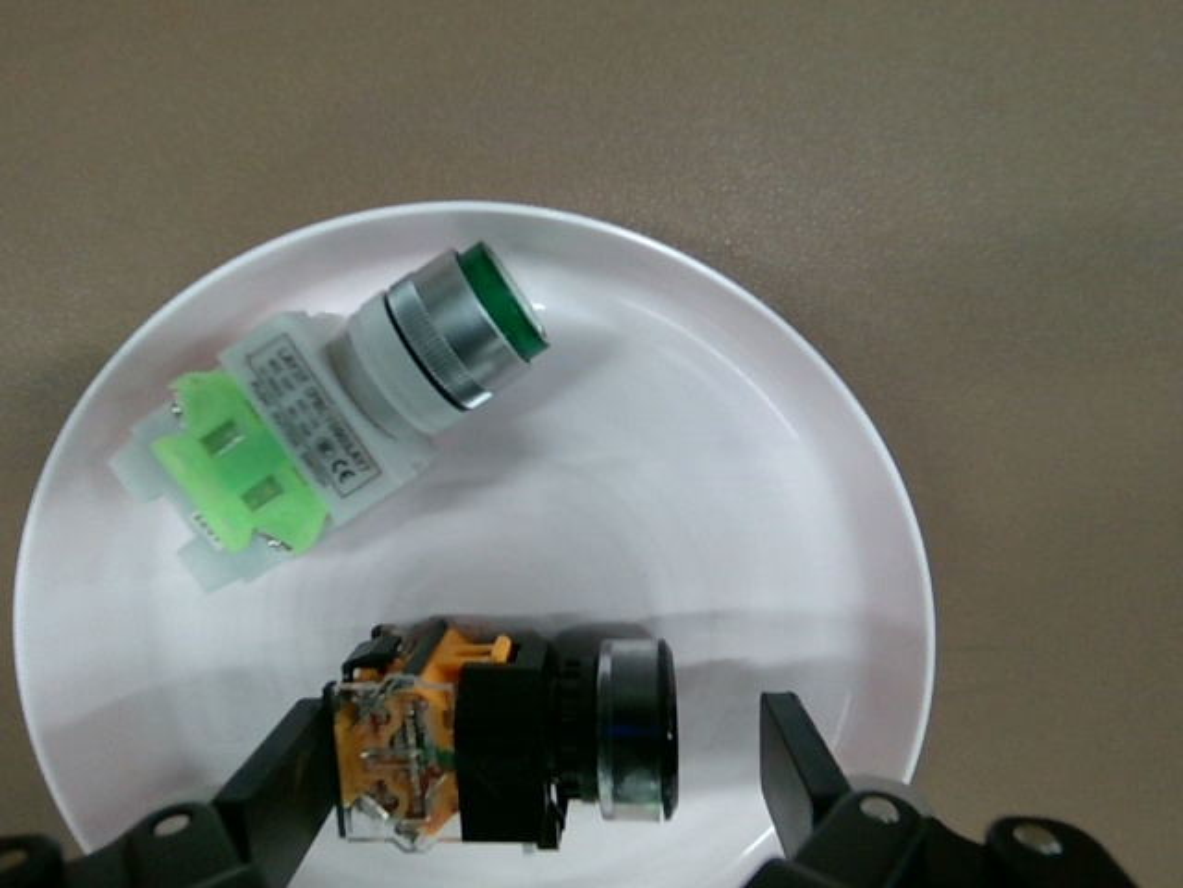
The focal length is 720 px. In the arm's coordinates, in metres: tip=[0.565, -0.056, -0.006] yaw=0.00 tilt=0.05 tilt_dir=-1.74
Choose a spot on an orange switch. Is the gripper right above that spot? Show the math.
Orange switch: at (501, 739)
Spot straight below the gripper: (548, 707)
Offset right in the picture ≈ -0.006 m
Offset up in the picture ≈ 0.009 m (measured parallel to the ground, though from here the point appears below the landing spot)
Picture right, in the arm's axes = (cos(yaw), sin(yaw)) = (cos(0.00), sin(0.00)) = (1.000, 0.000)
Picture up, in the arm's axes = (-sin(yaw), cos(yaw)) = (0.000, 1.000)
Move = offset right × picture right + offset up × picture up = -0.006 × (1.000, 0.000) + 0.009 × (0.000, 1.000) = (-0.006, 0.009) m
Goal = tip + move = (0.565, -0.056) + (-0.006, 0.009) = (0.559, -0.047) m
Distance to move = √((-0.006)² + 0.009²) = 0.011 m
Lined up (within 0.02 m)? 0.011 < 0.02, so yes
